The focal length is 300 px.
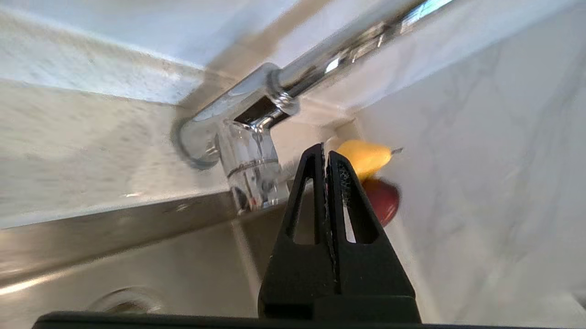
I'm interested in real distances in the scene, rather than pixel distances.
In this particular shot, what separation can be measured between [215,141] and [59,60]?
0.127m

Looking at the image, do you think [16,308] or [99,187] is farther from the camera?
[16,308]

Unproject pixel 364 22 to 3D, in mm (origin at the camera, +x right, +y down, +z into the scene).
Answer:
(52, -107, 216)

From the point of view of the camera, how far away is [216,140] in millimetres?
277

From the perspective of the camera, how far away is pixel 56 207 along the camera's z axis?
0.630 feet

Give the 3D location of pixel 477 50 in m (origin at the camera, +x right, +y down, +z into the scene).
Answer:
(0.316, -0.204, 0.505)

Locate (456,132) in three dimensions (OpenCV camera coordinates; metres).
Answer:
(0.291, -0.066, 0.526)

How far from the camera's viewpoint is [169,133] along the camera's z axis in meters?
0.287

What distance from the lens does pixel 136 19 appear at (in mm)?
206

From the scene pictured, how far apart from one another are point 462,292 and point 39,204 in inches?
23.44

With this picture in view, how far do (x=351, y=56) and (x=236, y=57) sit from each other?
119 millimetres

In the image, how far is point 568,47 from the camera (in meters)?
0.435

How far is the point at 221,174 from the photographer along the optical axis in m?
0.319

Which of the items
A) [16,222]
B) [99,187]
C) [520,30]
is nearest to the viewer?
[16,222]

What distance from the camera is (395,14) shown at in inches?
8.10

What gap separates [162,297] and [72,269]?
125mm

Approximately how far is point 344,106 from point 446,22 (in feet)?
0.732

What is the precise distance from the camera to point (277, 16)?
0.849 ft

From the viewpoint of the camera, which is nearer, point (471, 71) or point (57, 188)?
point (57, 188)

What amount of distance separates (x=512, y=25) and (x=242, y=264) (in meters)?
0.605

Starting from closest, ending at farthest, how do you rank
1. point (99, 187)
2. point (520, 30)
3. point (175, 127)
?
point (99, 187) < point (175, 127) < point (520, 30)

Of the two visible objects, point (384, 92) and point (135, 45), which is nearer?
point (135, 45)

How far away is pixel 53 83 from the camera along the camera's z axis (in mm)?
213
